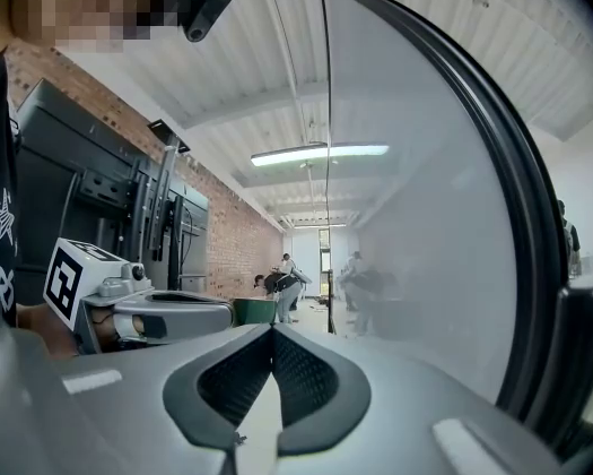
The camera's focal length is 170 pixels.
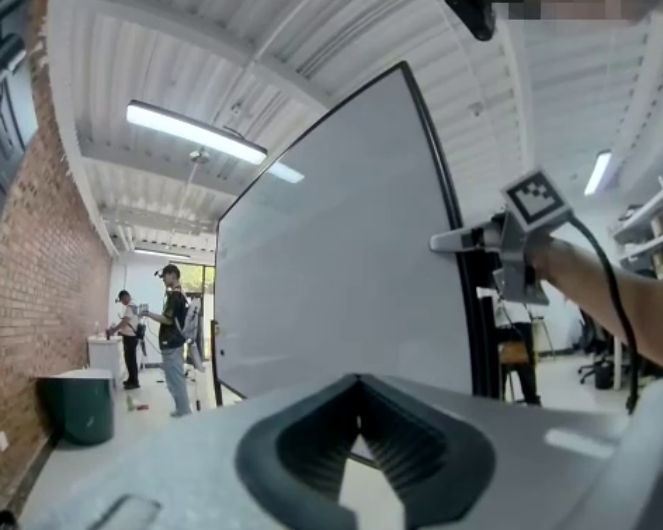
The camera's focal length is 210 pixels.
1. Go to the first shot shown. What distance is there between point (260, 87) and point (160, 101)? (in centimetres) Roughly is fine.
92
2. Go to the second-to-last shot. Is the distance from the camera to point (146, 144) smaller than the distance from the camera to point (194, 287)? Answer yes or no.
No.
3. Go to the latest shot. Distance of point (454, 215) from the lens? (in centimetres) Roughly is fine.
28
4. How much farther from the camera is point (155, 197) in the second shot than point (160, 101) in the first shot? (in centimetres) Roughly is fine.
111
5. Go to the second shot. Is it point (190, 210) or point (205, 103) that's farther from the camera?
point (190, 210)
